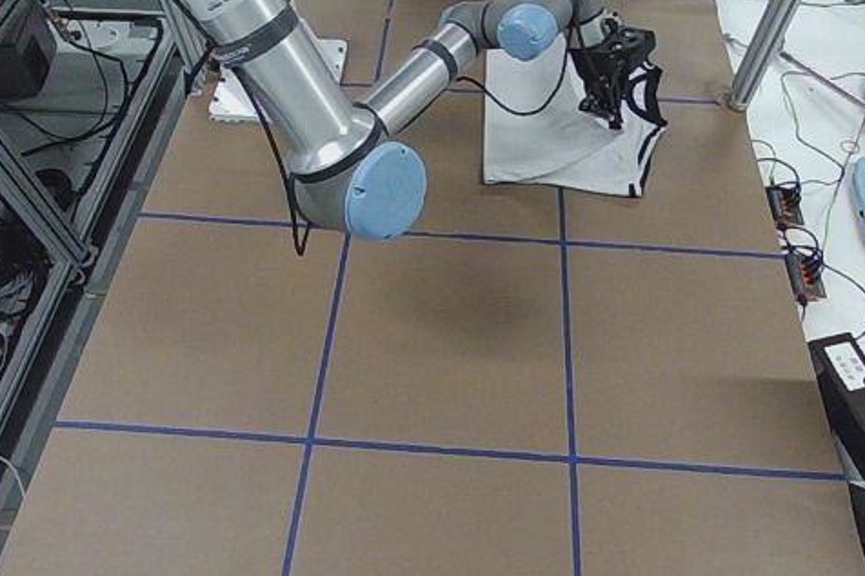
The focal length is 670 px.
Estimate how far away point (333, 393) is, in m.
1.067
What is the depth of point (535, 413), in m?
1.051
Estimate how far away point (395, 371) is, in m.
1.089
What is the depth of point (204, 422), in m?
1.038
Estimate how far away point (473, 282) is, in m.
1.187
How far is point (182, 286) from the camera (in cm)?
118.6
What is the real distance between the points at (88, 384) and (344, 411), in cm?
41.6
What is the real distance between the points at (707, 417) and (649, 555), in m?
0.237
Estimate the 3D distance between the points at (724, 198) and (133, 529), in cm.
115.8
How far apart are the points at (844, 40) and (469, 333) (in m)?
1.369
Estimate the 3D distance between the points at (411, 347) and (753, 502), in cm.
55.9
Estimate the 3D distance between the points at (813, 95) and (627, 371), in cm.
99.1
